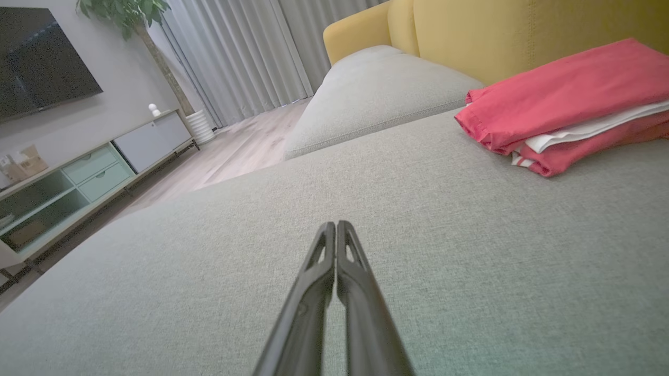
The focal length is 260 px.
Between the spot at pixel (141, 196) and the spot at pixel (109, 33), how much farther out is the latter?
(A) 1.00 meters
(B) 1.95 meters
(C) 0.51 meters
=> C
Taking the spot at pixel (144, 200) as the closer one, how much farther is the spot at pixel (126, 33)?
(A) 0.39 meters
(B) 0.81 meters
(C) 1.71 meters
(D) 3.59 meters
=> B
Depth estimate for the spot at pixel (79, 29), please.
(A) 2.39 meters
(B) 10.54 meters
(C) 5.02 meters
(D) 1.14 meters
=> A
